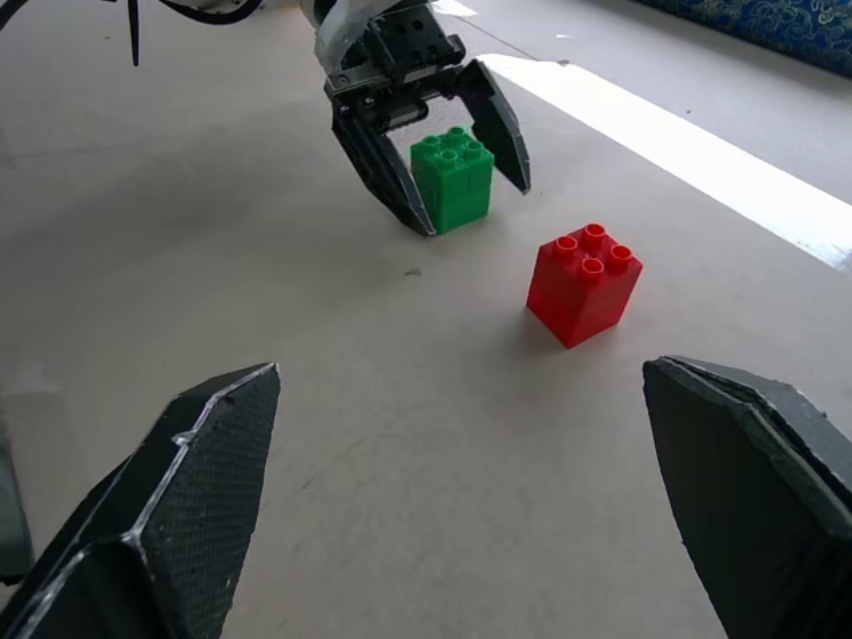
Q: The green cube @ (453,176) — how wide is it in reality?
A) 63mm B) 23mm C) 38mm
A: C) 38mm
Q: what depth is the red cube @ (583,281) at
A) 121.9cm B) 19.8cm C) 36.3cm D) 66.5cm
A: B) 19.8cm
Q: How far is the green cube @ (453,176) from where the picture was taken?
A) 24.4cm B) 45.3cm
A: A) 24.4cm
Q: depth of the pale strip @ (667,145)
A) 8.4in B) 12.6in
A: B) 12.6in
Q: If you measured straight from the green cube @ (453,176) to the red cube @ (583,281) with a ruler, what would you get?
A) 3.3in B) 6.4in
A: A) 3.3in
